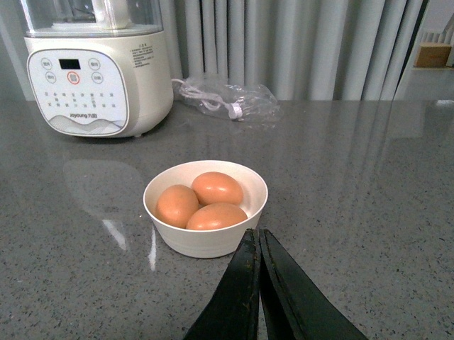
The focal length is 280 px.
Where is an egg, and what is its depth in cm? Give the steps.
Pixel: (213, 216)
Edge pixels: (187, 223), (242, 209)
Span in the image = sqrt((242 - 187)^2 + (223 - 209)^2) = 57 px
True span ≈ 5.0 cm
Depth = focal length * true span / span in the image = 280 * 5.0 / 57 = 24.6 cm
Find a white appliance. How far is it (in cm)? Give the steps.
Pixel: (98, 61)
Edge pixels: (28, 68), (169, 68)
Span in the image = 169 - 28 = 141 px
True span ≈ 21.7 cm
Depth = focal length * true span / span in the image = 280 * 21.7 / 141 = 43.1 cm
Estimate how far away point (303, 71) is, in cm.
70.4
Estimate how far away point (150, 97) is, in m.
0.460
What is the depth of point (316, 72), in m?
0.694
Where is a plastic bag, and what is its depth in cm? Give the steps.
Pixel: (208, 92)
Edge pixels: (223, 117), (230, 84)
Span in the image = sqrt((230 - 223)^2 + (117 - 84)^2) = 34 px
True span ≈ 6.9 cm
Depth = focal length * true span / span in the image = 280 * 6.9 / 34 = 56.8 cm
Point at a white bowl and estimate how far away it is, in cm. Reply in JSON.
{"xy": [220, 242], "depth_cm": 23.7}
